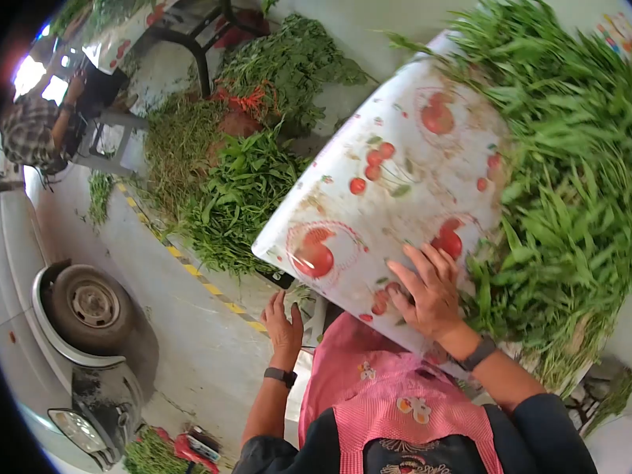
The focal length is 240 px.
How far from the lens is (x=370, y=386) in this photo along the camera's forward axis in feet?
1.356

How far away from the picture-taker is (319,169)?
0.351 metres

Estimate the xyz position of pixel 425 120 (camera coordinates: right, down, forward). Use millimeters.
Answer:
(162, -181, 314)

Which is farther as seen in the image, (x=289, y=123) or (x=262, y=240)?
(x=289, y=123)

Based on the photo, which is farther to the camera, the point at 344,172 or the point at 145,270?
the point at 145,270

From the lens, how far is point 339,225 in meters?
0.351

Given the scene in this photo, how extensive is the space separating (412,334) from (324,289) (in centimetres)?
17.6

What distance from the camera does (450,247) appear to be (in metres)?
0.345

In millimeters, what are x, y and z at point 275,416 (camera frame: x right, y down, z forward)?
(-85, 316, 344)

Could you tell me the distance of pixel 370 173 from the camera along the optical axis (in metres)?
0.335

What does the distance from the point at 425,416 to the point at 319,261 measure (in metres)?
0.279

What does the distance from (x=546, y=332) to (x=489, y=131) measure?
426mm

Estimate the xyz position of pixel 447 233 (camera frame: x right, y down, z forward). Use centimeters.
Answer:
(20.5, -0.6, 34.3)

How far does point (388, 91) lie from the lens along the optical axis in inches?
12.68

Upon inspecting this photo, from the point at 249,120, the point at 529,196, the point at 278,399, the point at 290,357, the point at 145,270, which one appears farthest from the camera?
the point at 145,270

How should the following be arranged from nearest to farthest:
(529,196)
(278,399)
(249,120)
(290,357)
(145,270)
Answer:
(529,196) → (278,399) → (290,357) → (249,120) → (145,270)

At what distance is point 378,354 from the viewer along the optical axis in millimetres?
522

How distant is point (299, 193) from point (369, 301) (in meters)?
0.198

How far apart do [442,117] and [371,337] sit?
53.7 cm

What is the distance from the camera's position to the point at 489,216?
33.1cm

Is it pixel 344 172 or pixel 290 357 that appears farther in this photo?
pixel 290 357

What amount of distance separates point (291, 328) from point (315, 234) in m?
0.228

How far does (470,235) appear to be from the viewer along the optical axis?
33.9cm
